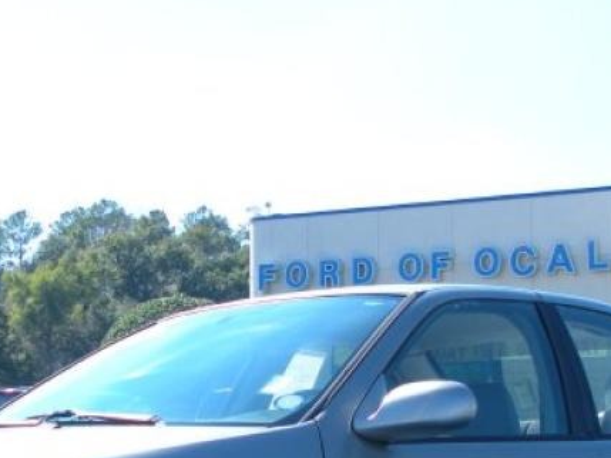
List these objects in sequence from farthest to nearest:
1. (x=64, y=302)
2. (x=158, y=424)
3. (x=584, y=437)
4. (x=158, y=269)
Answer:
(x=158, y=269)
(x=64, y=302)
(x=584, y=437)
(x=158, y=424)

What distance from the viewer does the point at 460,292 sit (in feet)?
16.4

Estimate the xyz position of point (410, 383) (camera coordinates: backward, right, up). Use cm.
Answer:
(-448, 33, -48)

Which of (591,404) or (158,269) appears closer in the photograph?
(591,404)

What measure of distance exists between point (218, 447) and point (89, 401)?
0.99 metres

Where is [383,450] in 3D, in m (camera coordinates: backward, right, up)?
(-4.29, 0.24, -0.66)

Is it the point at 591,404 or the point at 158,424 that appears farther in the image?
the point at 591,404

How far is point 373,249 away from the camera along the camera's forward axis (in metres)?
35.0

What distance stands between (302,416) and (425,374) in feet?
2.03

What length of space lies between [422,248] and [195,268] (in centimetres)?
4313

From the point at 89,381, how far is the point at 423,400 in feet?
4.56

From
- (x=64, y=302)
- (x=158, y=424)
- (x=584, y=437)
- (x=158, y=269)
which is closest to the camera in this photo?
(x=158, y=424)

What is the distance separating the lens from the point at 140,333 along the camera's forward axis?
5465 millimetres

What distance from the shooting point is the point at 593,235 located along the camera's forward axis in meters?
32.8

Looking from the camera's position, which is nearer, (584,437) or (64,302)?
(584,437)

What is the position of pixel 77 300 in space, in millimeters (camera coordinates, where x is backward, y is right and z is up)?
(-65965, -10563, -3310)

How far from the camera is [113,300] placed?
71362mm

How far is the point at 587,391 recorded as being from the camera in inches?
206

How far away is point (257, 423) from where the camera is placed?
4.21 metres

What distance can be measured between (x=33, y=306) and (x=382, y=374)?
61.5 m

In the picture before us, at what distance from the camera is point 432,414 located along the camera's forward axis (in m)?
4.15

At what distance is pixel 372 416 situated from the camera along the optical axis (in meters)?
4.21

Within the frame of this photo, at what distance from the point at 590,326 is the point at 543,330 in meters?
0.38
